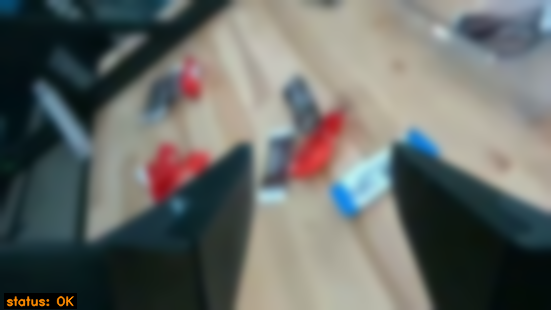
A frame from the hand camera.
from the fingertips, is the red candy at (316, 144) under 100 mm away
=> nope
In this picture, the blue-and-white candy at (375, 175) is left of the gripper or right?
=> right
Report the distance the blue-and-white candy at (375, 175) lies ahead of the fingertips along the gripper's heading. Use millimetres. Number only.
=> 188
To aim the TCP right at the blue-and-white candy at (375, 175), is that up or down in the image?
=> down
